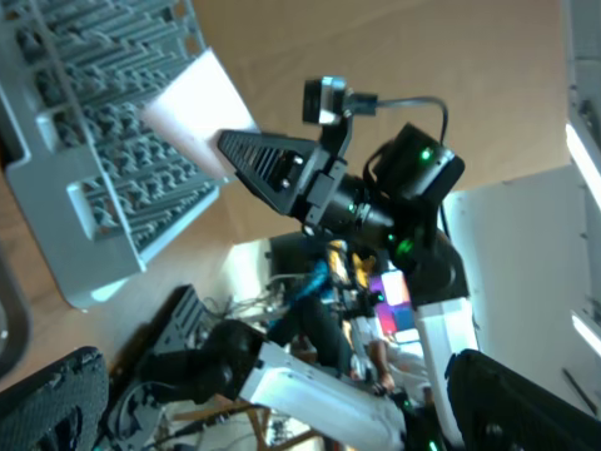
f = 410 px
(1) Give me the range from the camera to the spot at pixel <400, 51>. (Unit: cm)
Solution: 85.0 cm.
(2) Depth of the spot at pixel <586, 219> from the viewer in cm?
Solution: 338.4 cm.
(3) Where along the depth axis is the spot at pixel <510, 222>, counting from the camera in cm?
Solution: 350.2 cm.
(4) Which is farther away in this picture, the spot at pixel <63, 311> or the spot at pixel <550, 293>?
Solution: The spot at pixel <550, 293>.
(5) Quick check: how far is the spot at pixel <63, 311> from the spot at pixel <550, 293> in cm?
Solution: 411.4 cm.
